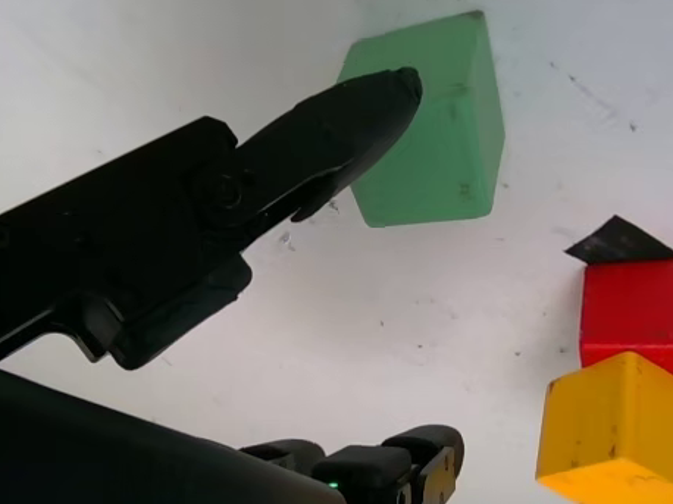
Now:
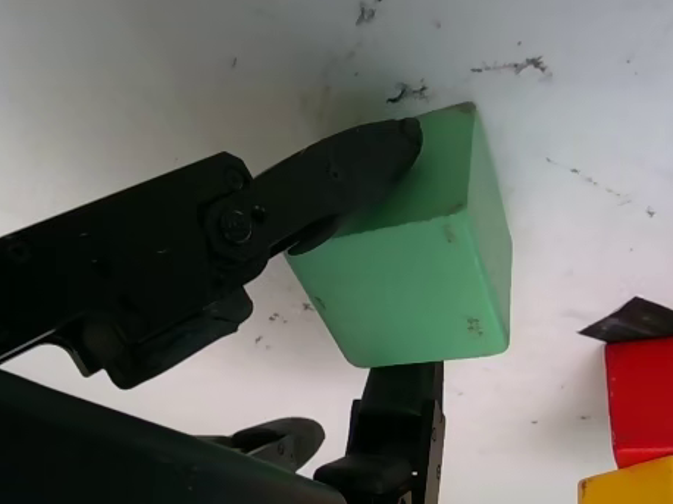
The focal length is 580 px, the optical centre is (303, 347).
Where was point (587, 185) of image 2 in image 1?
[580, 95]
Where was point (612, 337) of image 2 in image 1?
[592, 258]
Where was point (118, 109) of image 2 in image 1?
out of view
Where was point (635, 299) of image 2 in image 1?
[614, 217]
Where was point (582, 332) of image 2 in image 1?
[567, 251]
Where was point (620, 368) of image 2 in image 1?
[597, 285]
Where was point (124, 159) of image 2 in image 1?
[198, 38]
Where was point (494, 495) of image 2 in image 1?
[474, 443]
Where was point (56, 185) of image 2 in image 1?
[135, 60]
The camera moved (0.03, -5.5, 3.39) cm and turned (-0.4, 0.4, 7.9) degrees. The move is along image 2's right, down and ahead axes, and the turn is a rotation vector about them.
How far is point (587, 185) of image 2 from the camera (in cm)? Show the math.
In image 1: (580, 95)
Lens distortion: small
Corrected for the turn = (580, 95) rotated by (0.4, -0.4, -7.9) degrees = (538, 56)
Shift in y = 56 - 185 = -129 px
Pixels from centre = 56 - 347 = -291 px
Depth = (focal length × move down - pixels from centre × move ahead) / shift = (580 × (-5.5) - (-291) × 3.39) / (-129) = (-3190 - (-986.49)) / (-129) = -2203.51 / (-129) = 17.1 cm
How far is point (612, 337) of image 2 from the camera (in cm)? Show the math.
In image 1: (592, 258)
Lens distortion: small
Corrected for the turn = (592, 258) rotated by (0.4, -0.4, -7.9) degrees = (572, 216)
Shift in y = 216 - 337 = -121 px
Pixels from centre = 216 - 347 = -131 px
Depth = (focal length × move down - pixels from centre × move ahead) / shift = (580 × (-5.5) - (-131) × 3.39) / (-121) = (-3190 - (-444.09)) / (-121) = -2745.91 / (-121) = 22.7 cm
